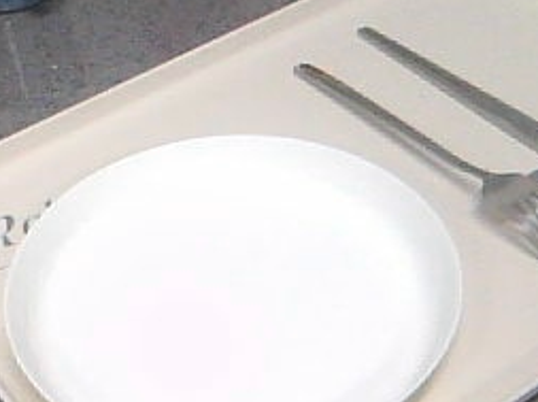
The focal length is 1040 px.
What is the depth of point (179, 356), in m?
0.41
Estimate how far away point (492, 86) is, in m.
0.52
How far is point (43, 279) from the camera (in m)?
0.44
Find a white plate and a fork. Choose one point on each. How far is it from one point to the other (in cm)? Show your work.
White plate: pixel (230, 303), depth ≈ 43.2 cm
Fork: pixel (517, 203), depth ≈ 45.9 cm
Difference in the image plane ≈ 13.5 cm
Depth difference = 45.9 - 43.2 = 2.7 cm
Straight-line distance = sqrt(difference in the image plane^2 + depth difference^2) = sqrt(13.5^2 + 2.7^2) = 13.8 cm
